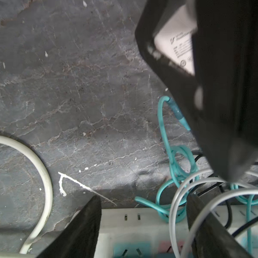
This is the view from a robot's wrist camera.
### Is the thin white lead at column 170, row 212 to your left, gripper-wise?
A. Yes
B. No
B.

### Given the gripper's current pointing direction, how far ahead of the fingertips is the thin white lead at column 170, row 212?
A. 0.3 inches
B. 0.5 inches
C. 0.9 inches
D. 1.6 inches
C.

